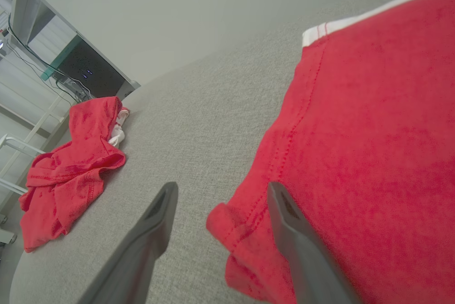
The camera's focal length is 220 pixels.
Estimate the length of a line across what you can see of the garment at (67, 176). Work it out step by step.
Actual size: about 24.0 cm
Opposite edges: (23, 239), (120, 103)
Size in pixels = sqrt((120 - 23)^2 + (239 - 103)^2) = 167 px
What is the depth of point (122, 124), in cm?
36.2
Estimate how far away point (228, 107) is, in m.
0.20
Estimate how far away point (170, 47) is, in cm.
75.8
